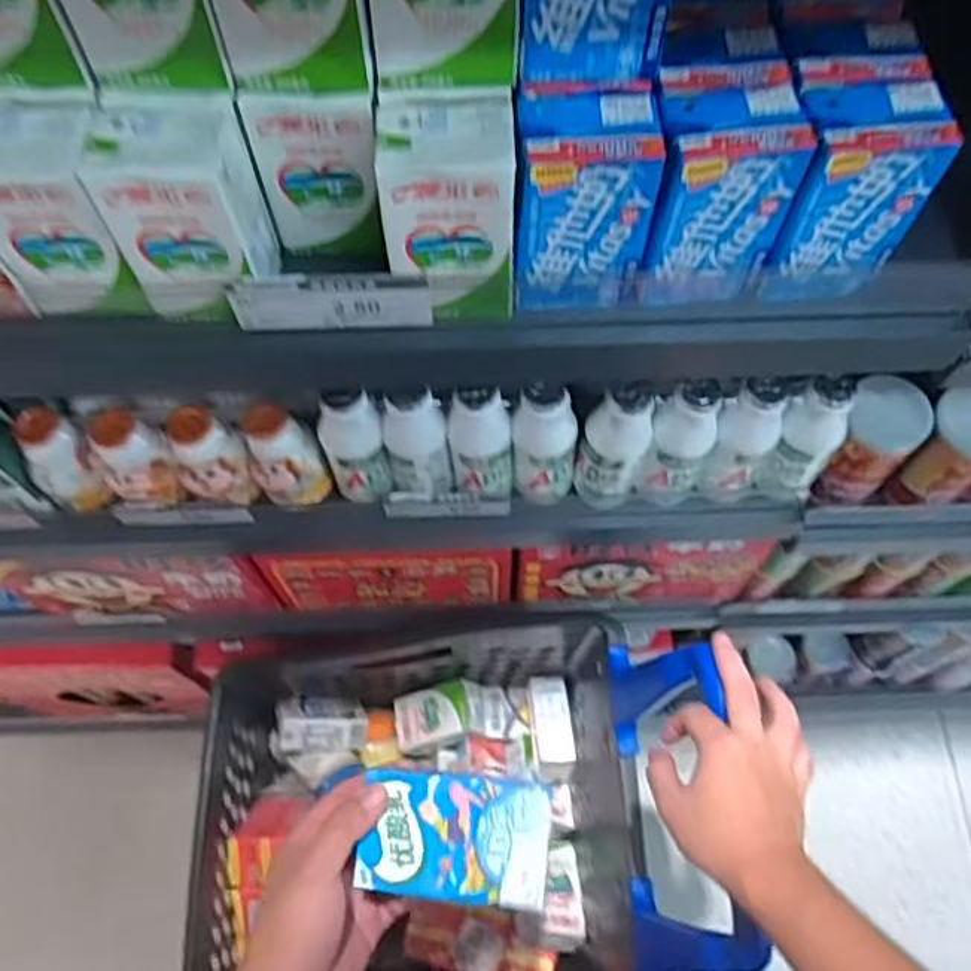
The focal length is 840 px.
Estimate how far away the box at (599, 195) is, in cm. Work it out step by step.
Edge pixels: (590, 83), (587, 308)
Actual size ≈ 11.4 cm
Size in the image = √((590 − 587)² + (308 − 83)²) = 225 px
Distance = focal length × actual size / size in the image = 840 × 11.4 / 225 = 42.6 cm
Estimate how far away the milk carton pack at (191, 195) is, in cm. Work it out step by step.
Edge pixels: (145, 99), (220, 321)
Actual size ≈ 11.8 cm
Size in the image = √((220 − 145)² + (321 − 99)²) = 234 px
Distance = focal length × actual size / size in the image = 840 × 11.8 / 234 = 42.4 cm
